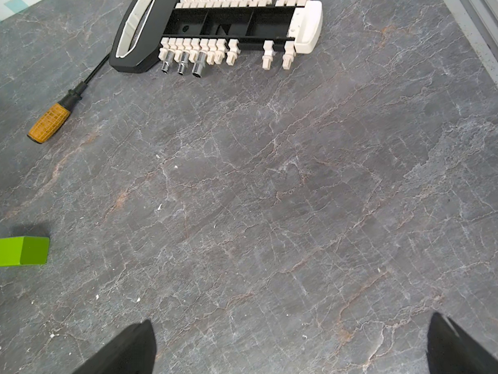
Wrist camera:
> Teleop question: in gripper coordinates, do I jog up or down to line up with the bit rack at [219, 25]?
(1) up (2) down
1
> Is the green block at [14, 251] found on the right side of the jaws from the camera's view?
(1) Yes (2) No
2
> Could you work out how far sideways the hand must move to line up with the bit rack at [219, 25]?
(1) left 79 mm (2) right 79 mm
1
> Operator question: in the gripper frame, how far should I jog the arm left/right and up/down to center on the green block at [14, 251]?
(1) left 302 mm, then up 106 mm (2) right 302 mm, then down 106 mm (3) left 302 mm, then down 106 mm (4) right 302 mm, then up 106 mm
3
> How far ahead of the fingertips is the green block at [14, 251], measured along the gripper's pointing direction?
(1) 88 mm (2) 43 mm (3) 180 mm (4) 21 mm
3
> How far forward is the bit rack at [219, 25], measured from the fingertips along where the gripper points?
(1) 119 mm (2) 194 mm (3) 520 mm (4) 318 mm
4
